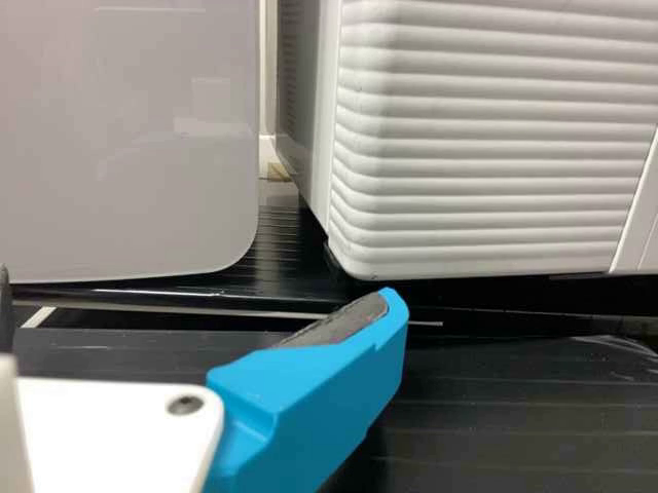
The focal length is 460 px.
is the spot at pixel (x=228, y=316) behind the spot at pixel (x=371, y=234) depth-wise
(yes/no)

Yes

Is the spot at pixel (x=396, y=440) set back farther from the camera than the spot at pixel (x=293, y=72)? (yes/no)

No

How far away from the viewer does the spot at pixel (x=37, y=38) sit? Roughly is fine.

The spot at pixel (x=37, y=38) sits 22 cm from the camera.

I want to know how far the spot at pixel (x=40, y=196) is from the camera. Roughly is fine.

From where the picture was taken, the spot at pixel (x=40, y=196) is about 25 cm away.

